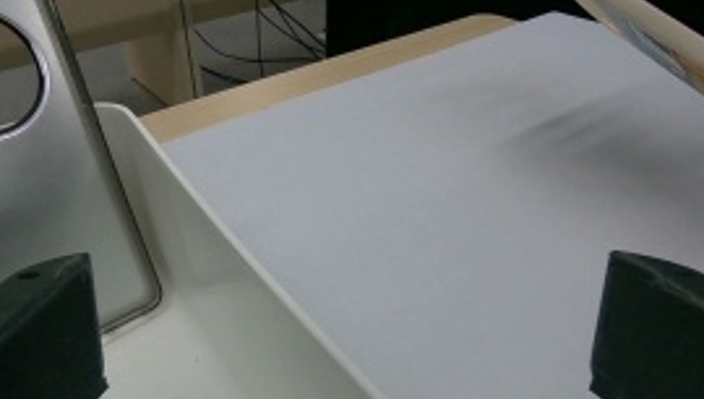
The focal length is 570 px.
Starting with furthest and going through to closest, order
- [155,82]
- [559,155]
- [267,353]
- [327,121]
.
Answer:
1. [155,82]
2. [327,121]
3. [559,155]
4. [267,353]

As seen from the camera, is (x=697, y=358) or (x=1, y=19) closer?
(x=697, y=358)

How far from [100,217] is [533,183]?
274mm

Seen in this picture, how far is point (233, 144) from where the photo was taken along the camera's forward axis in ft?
1.40

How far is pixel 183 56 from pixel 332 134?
144.7 centimetres

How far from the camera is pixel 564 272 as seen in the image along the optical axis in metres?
0.32

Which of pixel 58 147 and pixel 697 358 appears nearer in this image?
pixel 697 358

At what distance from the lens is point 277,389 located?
7.80 inches

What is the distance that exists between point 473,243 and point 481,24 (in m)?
0.45

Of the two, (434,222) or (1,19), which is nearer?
(1,19)

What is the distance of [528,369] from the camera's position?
26.1 centimetres

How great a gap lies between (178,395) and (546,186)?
271mm

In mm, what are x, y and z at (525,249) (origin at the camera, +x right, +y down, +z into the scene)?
(99, 29, 334)

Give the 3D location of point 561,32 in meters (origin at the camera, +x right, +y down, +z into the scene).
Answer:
(0.221, -0.176, 0.634)

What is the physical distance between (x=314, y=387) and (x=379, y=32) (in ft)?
5.18

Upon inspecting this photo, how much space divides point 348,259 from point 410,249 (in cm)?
3.7

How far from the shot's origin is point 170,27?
66.17 inches

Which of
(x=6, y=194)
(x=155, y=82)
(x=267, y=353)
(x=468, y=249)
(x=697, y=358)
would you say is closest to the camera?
(x=697, y=358)

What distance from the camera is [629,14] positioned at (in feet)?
1.15

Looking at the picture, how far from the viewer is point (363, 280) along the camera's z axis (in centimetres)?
30.6

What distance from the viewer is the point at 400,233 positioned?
342 millimetres

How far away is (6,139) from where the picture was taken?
236mm

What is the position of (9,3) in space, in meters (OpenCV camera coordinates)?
(-0.147, -0.084, 0.235)
